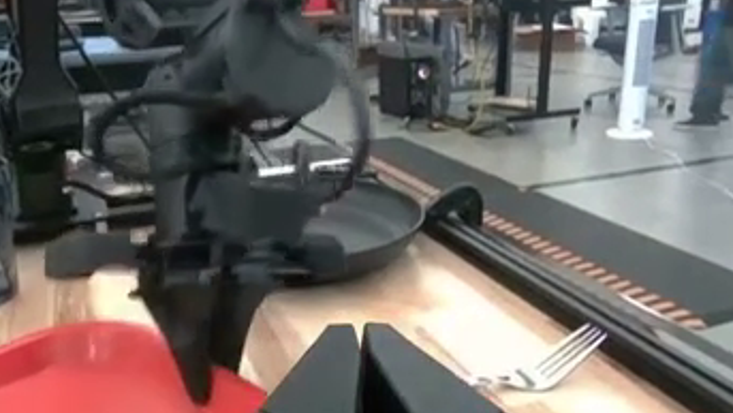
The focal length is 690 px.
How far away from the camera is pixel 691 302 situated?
2449 millimetres

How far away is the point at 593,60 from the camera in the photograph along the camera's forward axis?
562.0cm

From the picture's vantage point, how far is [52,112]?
0.642 m

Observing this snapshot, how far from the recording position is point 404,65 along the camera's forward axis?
509.2 cm

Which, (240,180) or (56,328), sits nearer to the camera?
(240,180)

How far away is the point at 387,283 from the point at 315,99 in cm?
25.4

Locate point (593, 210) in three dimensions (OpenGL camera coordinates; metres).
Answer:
(1.038, -0.025, -3.348)

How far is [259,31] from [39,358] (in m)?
0.276

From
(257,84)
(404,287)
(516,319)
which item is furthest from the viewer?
(404,287)

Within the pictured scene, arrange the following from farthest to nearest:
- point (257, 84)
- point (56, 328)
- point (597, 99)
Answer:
point (597, 99) > point (56, 328) > point (257, 84)

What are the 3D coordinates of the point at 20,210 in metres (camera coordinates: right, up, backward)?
(-0.357, -0.004, -0.681)

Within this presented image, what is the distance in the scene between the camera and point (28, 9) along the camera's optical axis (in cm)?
59.1

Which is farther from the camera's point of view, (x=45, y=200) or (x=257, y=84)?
(x=45, y=200)

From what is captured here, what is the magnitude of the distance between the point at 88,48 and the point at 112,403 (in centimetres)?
87.8

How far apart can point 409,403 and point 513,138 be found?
4.798m

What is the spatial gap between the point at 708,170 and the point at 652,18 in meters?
1.065

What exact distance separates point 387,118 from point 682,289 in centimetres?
303.6

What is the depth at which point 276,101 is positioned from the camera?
0.358 metres

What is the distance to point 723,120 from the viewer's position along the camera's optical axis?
196.23 inches

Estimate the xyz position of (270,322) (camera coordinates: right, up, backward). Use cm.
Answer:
(-7.4, -8.8, -52.0)

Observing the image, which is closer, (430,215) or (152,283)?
(152,283)

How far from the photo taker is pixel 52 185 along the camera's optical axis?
68.2 cm

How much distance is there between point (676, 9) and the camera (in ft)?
16.806
